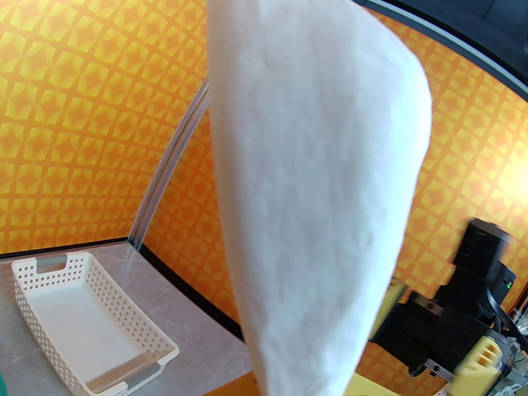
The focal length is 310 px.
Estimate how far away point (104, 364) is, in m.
0.40
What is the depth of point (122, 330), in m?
0.49
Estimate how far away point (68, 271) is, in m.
0.48
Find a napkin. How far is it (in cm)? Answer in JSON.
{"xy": [312, 201], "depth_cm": 4.5}
